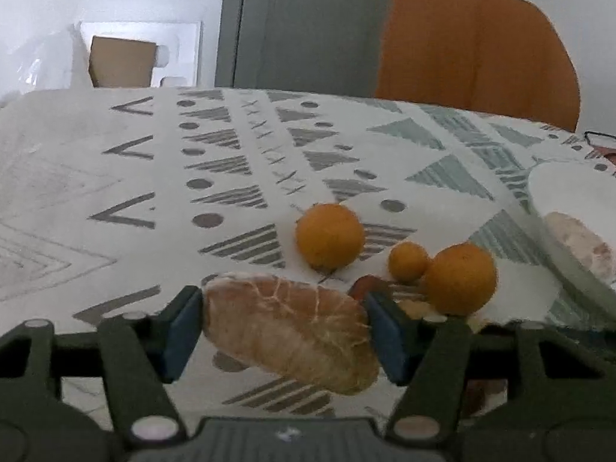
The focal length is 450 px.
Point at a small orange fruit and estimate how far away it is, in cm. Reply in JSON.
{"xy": [329, 234], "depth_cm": 23.6}
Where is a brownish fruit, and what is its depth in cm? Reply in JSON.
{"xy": [409, 261], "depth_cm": 24.1}
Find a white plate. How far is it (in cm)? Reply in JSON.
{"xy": [609, 206], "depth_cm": 32.7}
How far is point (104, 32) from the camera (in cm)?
142.2
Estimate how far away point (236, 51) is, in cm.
157.1
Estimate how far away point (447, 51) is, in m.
0.71
